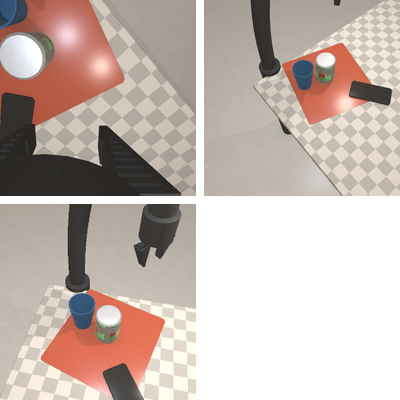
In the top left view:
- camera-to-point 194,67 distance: 1.14 m.
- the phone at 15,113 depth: 0.42 m.
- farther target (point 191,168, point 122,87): Point 191,168.
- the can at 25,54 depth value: 0.28 m.
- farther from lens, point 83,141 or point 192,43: Point 192,43.
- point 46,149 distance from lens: 0.47 m.
